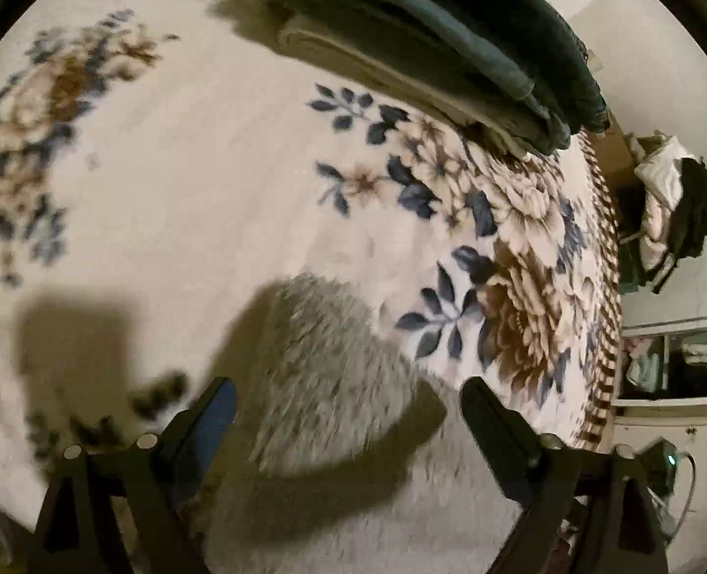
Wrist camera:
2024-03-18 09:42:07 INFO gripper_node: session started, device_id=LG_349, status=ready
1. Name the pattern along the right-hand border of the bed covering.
Brown and white checks
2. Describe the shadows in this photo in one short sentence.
Dark shadows fall across the fuzzy fabric and the bed covering near the gripper.
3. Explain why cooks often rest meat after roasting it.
Resting lets the juices settle so that less runs out when the meat is cut.
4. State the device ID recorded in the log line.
LG_349
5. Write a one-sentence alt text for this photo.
A robot gripper hovers over a fuzzy grey fabric on a flowered cover, with folded clothes stacked nearby.
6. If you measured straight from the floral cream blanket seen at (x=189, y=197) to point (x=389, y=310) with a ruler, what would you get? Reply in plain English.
Best guess: 14.9 cm.
